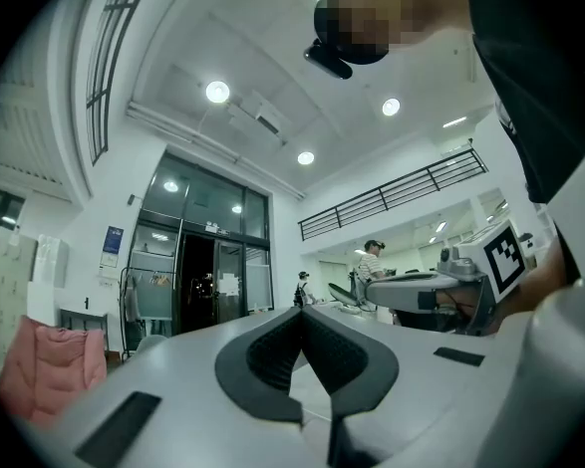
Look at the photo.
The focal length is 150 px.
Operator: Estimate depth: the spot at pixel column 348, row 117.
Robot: 411.6 cm
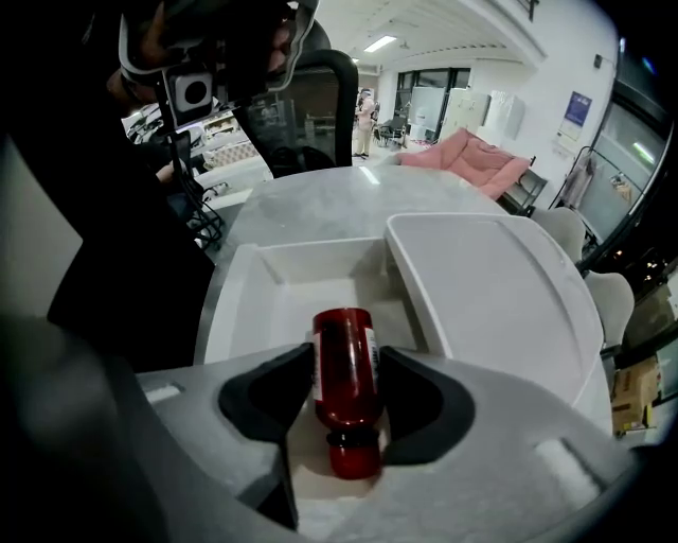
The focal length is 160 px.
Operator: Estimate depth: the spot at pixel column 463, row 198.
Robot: 33.3 cm
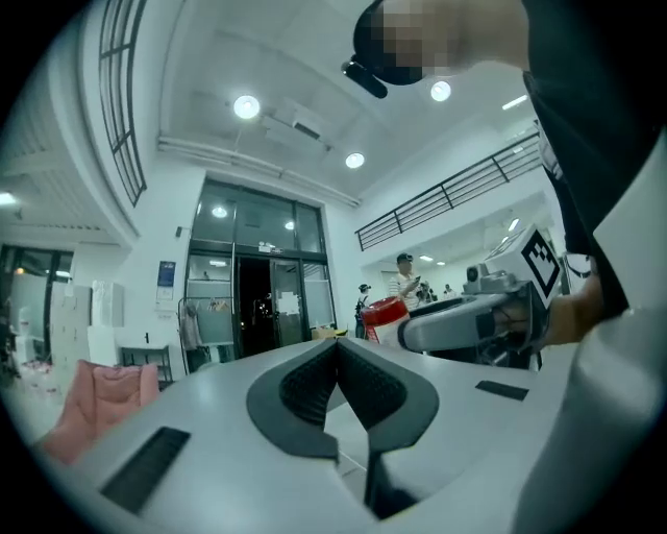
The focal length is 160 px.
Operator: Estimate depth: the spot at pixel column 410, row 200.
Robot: 422.6 cm
